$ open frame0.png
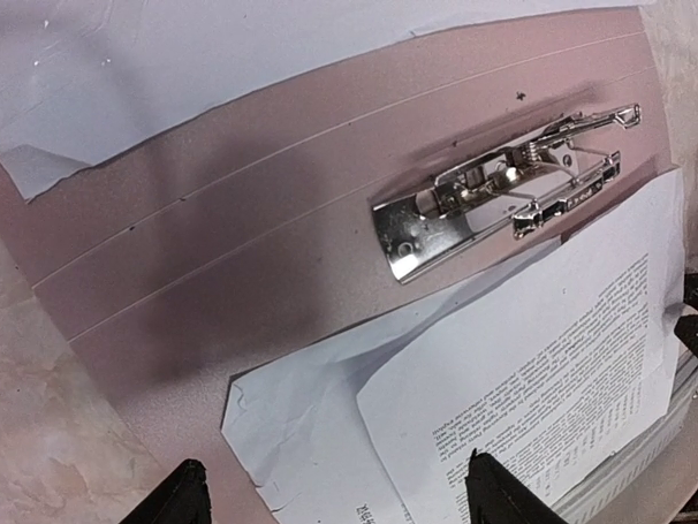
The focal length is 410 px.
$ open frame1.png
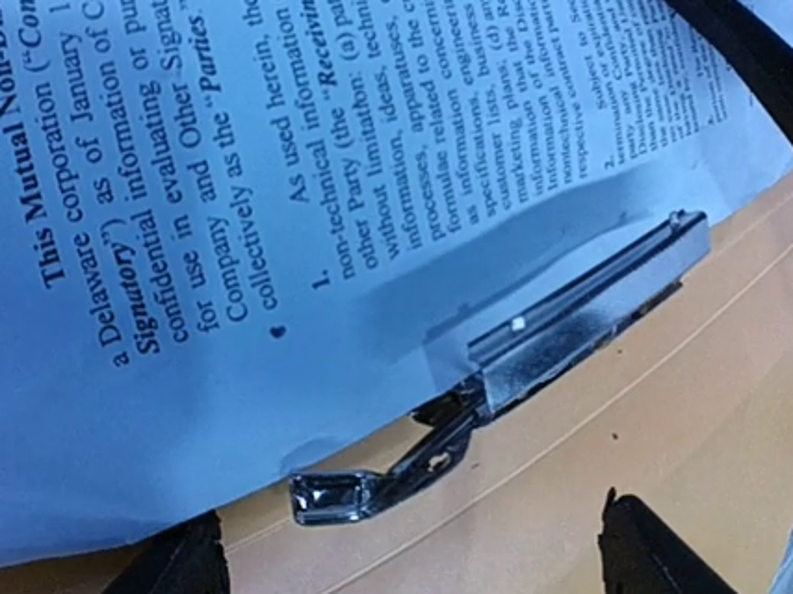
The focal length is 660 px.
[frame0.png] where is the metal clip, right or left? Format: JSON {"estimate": "right"}
